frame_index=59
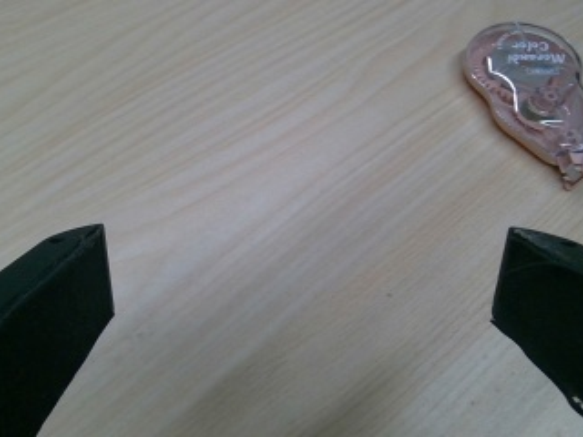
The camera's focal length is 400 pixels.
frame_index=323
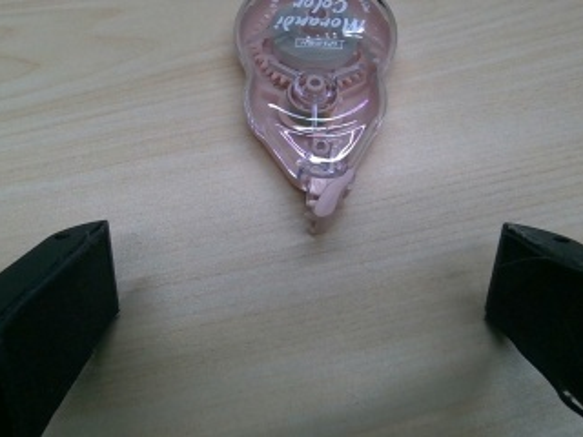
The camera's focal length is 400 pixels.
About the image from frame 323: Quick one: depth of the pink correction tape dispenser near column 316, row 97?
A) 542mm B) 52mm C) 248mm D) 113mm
D)
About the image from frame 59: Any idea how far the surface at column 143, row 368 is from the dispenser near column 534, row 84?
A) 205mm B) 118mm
A)
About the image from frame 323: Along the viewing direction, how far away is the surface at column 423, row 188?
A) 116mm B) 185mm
A)
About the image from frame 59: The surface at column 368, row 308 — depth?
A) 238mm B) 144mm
B)
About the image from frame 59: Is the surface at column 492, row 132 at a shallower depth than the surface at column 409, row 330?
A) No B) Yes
A)
